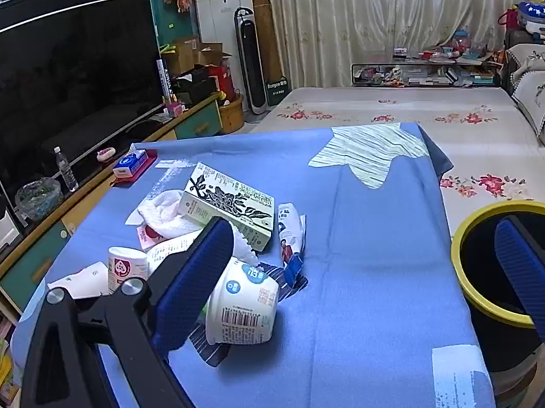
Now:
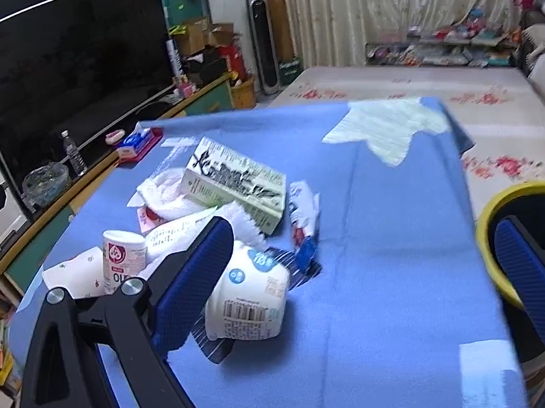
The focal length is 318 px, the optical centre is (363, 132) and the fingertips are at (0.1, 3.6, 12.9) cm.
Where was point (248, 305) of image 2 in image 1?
[243, 312]
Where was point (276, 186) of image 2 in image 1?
[266, 208]
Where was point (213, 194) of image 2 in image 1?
[209, 215]
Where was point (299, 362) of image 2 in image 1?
[289, 364]
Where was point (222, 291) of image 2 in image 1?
[220, 300]
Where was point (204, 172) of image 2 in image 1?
[200, 194]
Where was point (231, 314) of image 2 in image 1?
[228, 320]
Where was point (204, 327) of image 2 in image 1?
[204, 332]
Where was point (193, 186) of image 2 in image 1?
[190, 207]
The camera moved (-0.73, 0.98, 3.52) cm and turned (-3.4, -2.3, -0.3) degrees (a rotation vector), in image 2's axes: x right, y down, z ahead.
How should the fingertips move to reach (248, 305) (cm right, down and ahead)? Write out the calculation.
In image 1: (243, 312)
Lens distortion: too large to triangulate
Estimated depth ≈ 19.1 cm
Right of the camera ≈ -8.2 cm
Down from the camera ≈ 12.4 cm
From the fingertips = (right, down, depth) - fingertips = (-8.2, 12.4, 19.1) - (0.1, 3.6, 12.9) = (-8.3, 8.8, 6.2) cm
If I closed now, would that point be between the fingertips? no
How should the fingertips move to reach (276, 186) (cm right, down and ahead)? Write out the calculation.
In image 1: (266, 208)
Lens distortion: small
Corrected for the turn = (266, 208) rotated by (3.4, 2.3, 0.3) degrees = (281, 187)
Shift in x = 281 - 276 = 5 px, too small to triangulate
Estimated depth ≈ 36.7 cm
Right of the camera ≈ -10.4 cm
Down from the camera ≈ 6.5 cm
From the fingertips = (right, down, depth) - fingertips = (-10.4, 6.5, 36.7) - (0.1, 3.6, 12.9) = (-10.5, 2.9, 23.8) cm
If I closed now, would that point be between the fingertips? no
